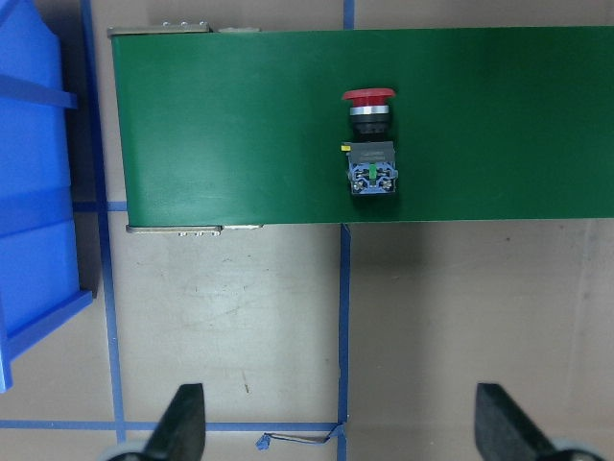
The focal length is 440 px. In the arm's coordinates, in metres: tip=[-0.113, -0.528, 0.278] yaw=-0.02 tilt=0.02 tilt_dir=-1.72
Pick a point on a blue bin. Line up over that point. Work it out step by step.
Blue bin: pixel (41, 295)
Where the gripper would land: (324, 251)
Gap right in the picture ≈ -0.246 m
Gap up in the picture ≈ -0.020 m
Picture right, in the arm's axes = (cos(yaw), sin(yaw)) = (cos(-0.02), sin(-0.02)) = (1.000, -0.020)
Picture up, in the arm's axes = (-sin(yaw), cos(yaw)) = (0.020, 1.000)
Move = gap right × picture right + gap up × picture up = -0.246 × (1.000, -0.020) + (-0.020) × (0.020, 1.000) = (-0.246, -0.015) m
Goal = tip + move = (-0.113, -0.528) + (-0.246, -0.015) = (-0.359, -0.543) m
Length of the move = √((-0.246)² + (-0.015)²) = 0.246 m
Already lined up (within 0.02 m)? 0.246 ≥ 0.02, so no
